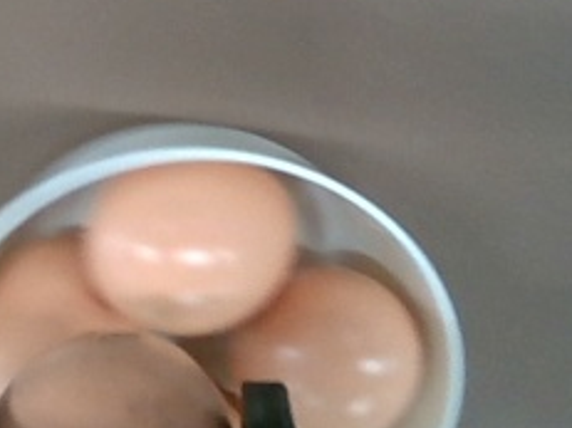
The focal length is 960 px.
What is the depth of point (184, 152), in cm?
20.4
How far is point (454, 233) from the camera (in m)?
0.244
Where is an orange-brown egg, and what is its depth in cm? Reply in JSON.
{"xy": [335, 340], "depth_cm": 20.6}
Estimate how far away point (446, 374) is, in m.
0.217
